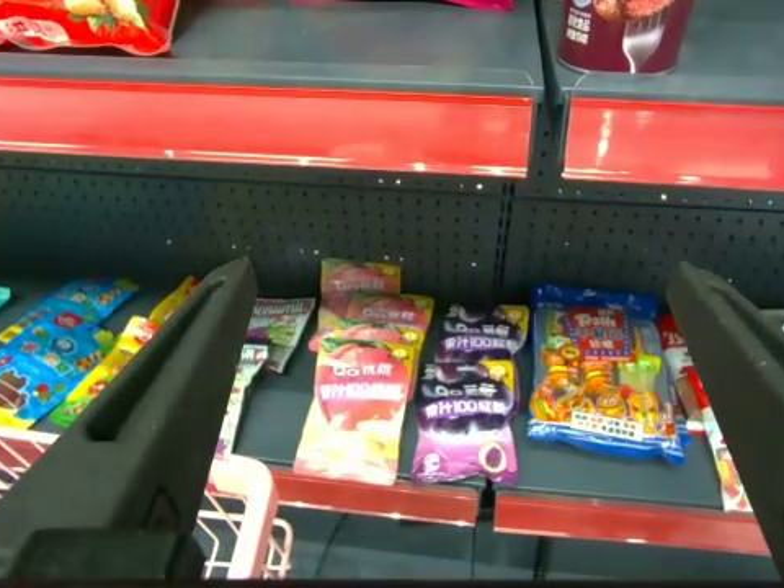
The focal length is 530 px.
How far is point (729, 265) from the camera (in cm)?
67.6
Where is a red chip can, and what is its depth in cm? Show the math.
Location: (624, 33)
Opposite edges: (562, 36), (683, 36)
Span in the image = 683 - 562 = 121 px
Actual span ≈ 6.1 cm
Depth = focal length · actual span / span in the image = 530 · 6.1 / 121 = 26.7 cm
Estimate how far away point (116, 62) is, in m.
0.301
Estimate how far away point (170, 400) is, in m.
0.086
